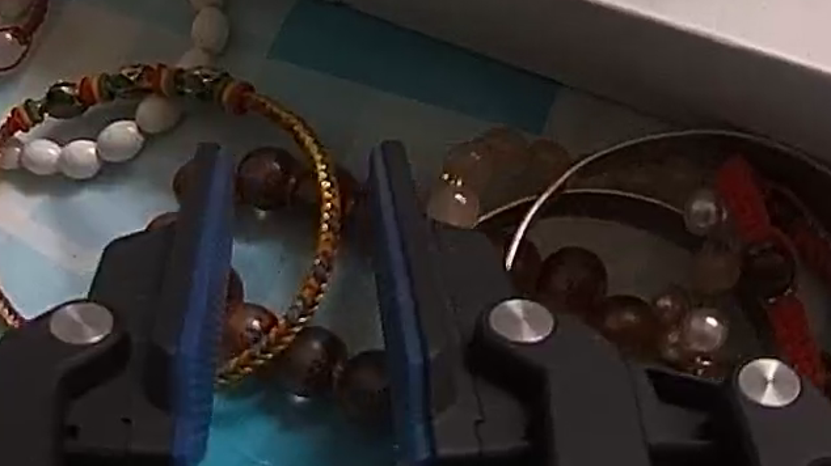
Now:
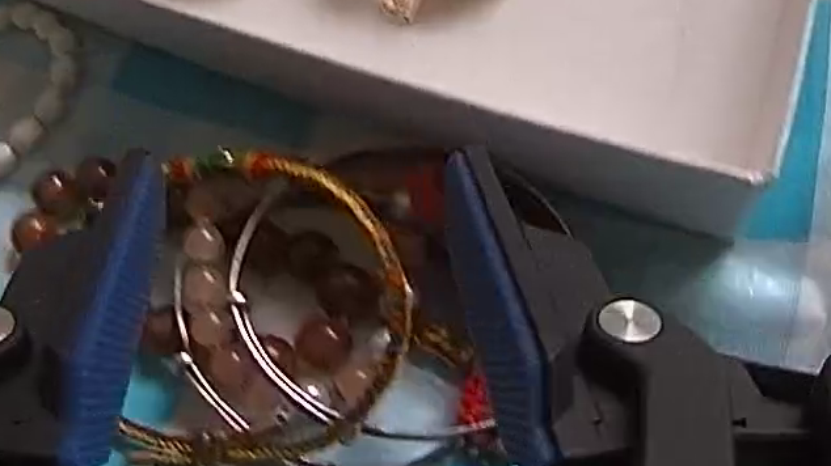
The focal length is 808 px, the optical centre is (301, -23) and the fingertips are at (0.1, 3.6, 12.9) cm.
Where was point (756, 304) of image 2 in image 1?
out of view
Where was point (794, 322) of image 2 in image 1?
out of view
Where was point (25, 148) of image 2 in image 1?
[157, 128]
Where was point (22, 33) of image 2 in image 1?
out of view
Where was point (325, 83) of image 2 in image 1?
[570, 44]
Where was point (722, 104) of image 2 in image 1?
out of view
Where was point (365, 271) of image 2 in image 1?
[647, 303]
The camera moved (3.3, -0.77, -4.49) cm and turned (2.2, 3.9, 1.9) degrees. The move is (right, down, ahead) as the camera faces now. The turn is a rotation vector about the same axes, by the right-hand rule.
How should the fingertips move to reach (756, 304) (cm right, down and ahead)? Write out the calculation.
Match in image 1: out of view, so can't triangulate
Depth by eye ≈ 12.3 cm
Right of the camera ≈ 8.4 cm
Down from the camera ≈ 6.1 cm
Offset = (right, down, depth) - fingertips = (8.4, 6.1, 12.3) - (0.1, 3.6, 12.9) = (8.3, 2.5, -0.6) cm
Would closing now pinch that exact spot? no
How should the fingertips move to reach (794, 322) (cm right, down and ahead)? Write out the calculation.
Match in image 1: out of view, so can't triangulate
Depth by eye ≈ 11.7 cm
Right of the camera ≈ 9.0 cm
Down from the camera ≈ 6.3 cm
Offset = (right, down, depth) - fingertips = (9.0, 6.3, 11.7) - (0.1, 3.6, 12.9) = (8.9, 2.7, -1.2) cm
Would closing now pinch that exact spot? no
